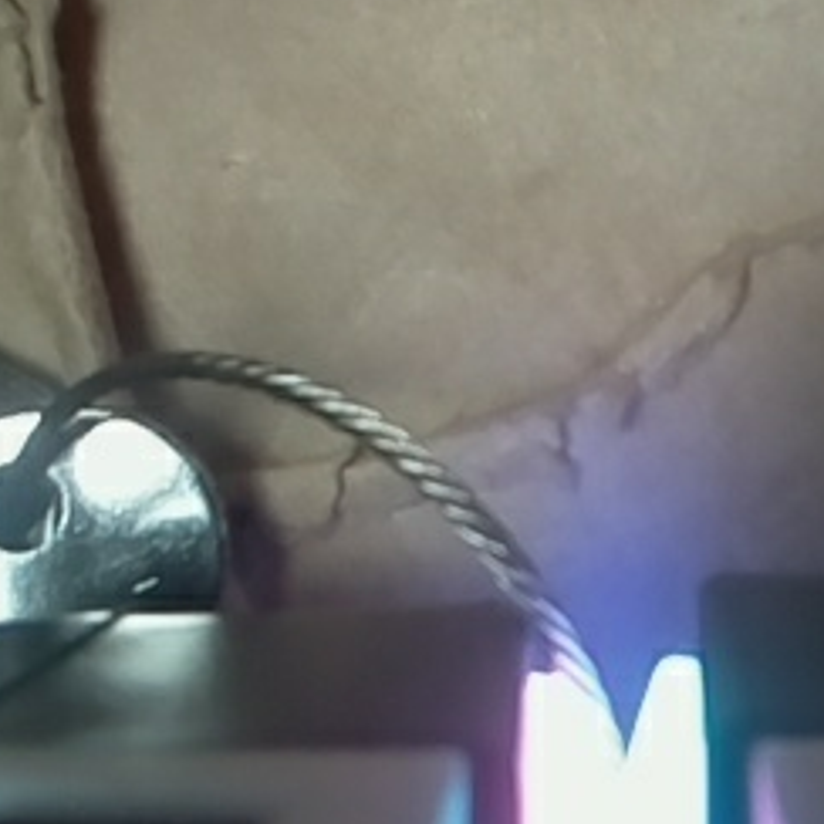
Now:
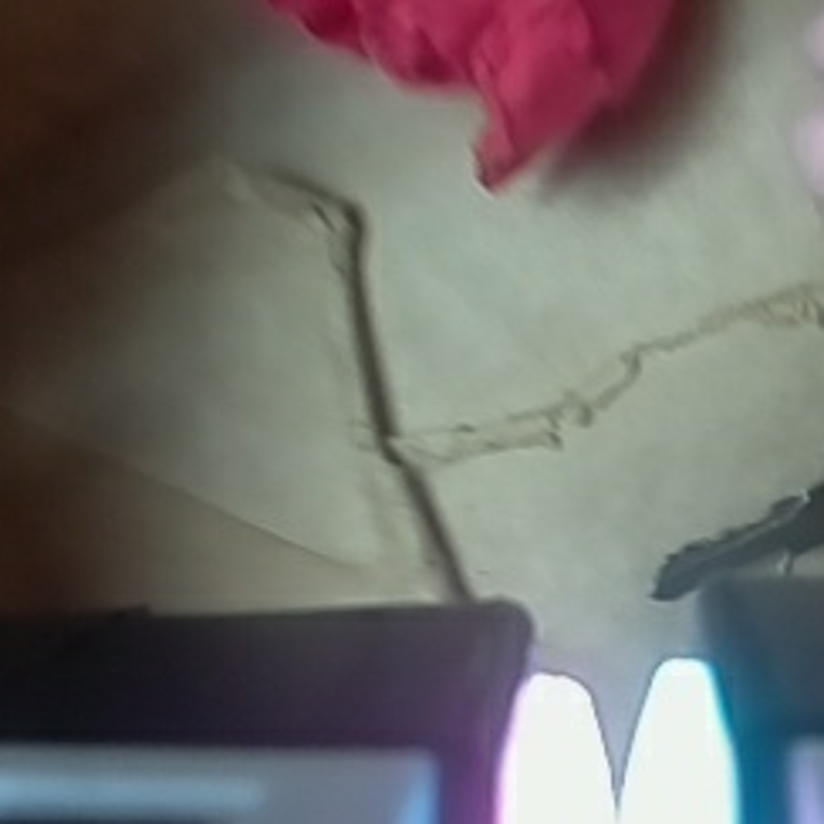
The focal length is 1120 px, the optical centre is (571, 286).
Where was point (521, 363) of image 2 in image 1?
[476, 294]
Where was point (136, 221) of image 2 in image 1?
out of view
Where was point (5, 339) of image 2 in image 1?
out of view
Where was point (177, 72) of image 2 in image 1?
out of view
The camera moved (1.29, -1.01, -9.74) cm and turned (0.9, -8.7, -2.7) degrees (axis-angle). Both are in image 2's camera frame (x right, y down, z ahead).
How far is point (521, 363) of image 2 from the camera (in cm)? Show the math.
Same point in image 1: (476, 294)
Lens distortion: small
Without the rotation = (476, 294) rotated by (-0.9, 8.7, 2.7) degrees = (646, 311)
Disparity in x = 646 - 521 = 125 px
Pixels from centre = 646 - 571 = 75 px
Depth = (focal length × move right - pixels from centre × move ahead) / disparity = (1120 × 1.29 - 75 × (-9.74)) / 125 = (1444.8 - (-730.5)) / 125 = 2175.3 / 125 = 17.4 cm
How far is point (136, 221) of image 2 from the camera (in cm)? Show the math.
Same point in image 1: out of view, so can't triangulate
Depth ≈ 18.7 cm
